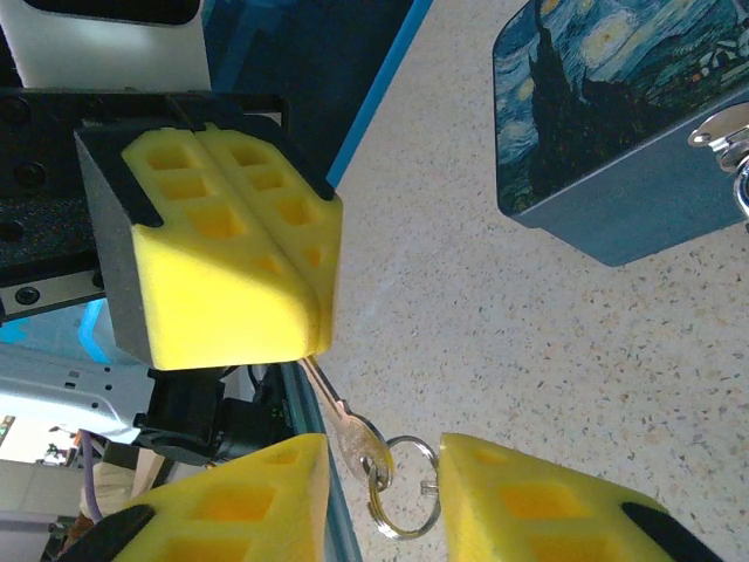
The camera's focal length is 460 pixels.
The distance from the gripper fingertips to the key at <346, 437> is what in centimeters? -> 0.9
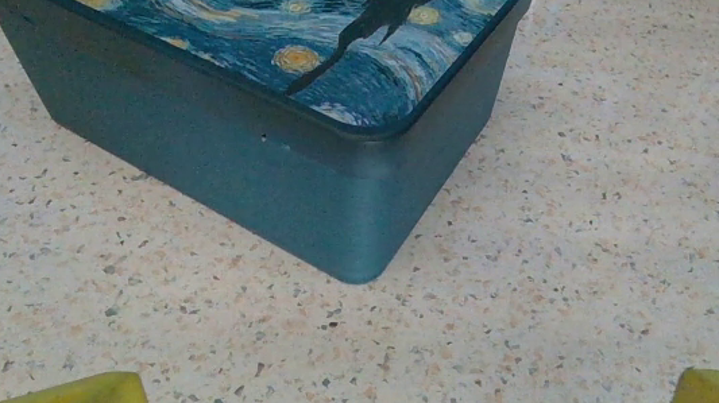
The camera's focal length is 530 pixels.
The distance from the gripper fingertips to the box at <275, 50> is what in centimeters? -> 10.5
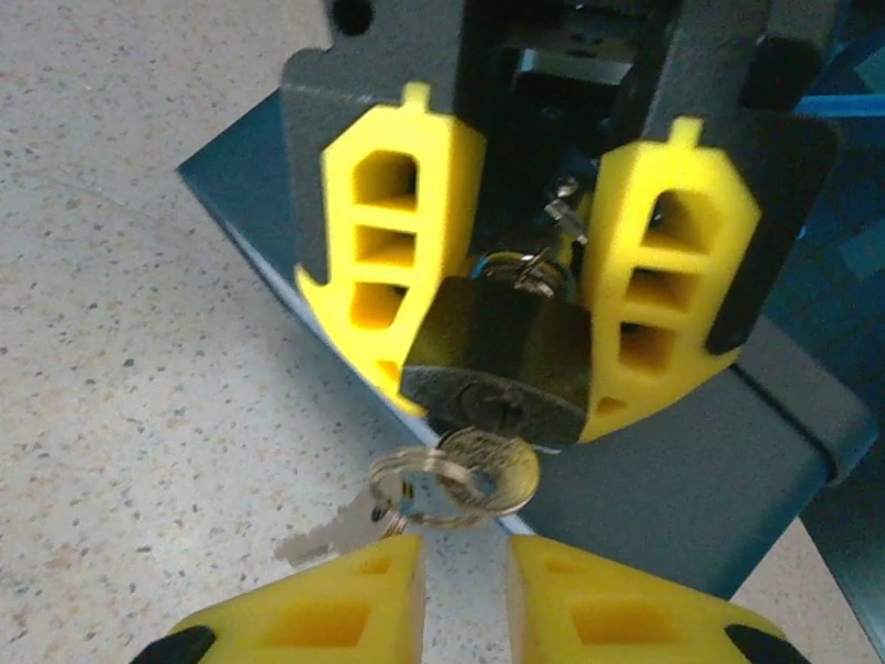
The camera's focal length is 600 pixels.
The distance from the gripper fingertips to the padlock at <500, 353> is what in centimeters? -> 3.4
